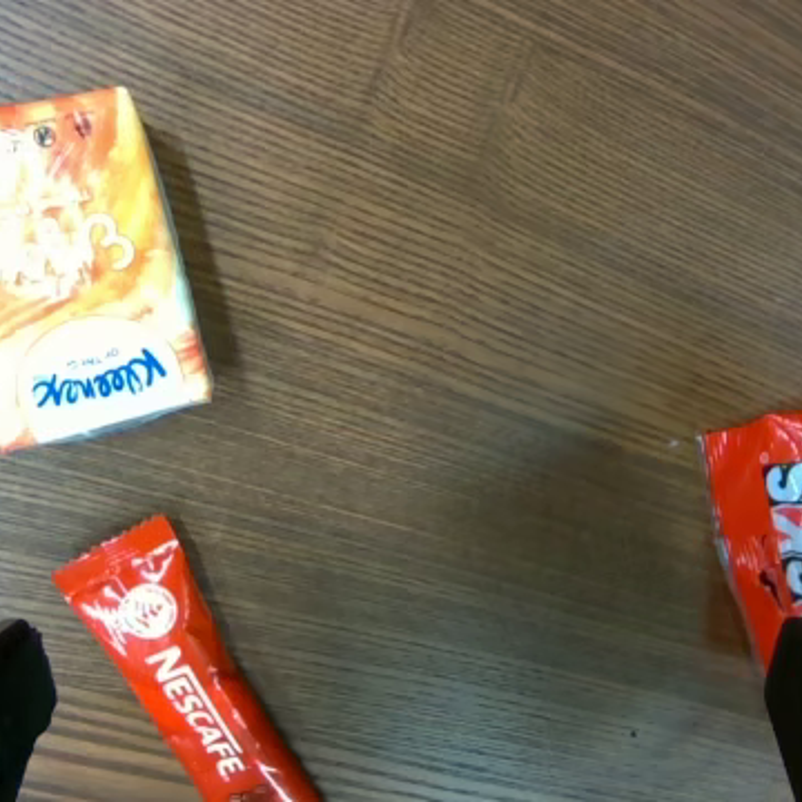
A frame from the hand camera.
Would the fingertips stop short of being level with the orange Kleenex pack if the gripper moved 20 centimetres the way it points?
No

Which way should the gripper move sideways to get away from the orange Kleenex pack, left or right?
Right

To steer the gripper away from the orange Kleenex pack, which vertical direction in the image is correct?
Down

